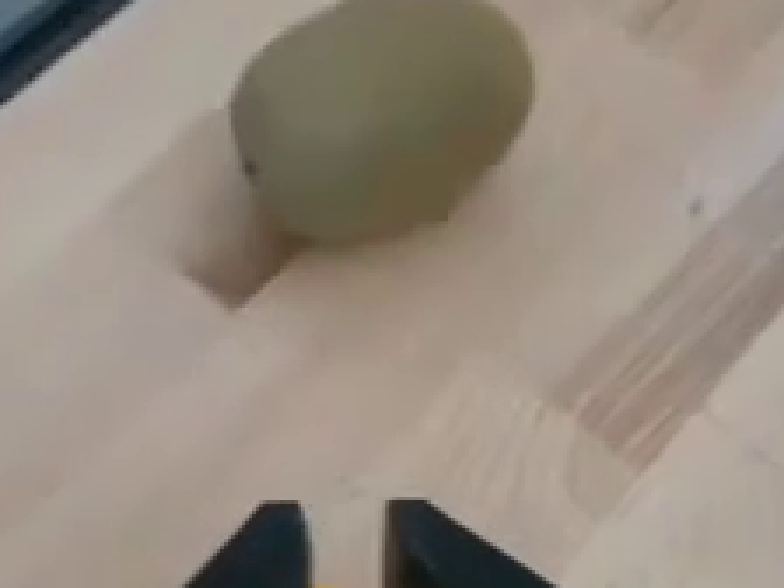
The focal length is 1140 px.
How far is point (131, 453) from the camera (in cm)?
26.1
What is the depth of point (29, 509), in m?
0.257
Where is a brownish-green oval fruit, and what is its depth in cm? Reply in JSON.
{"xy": [383, 99], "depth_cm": 25.0}
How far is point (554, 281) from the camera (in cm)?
27.2
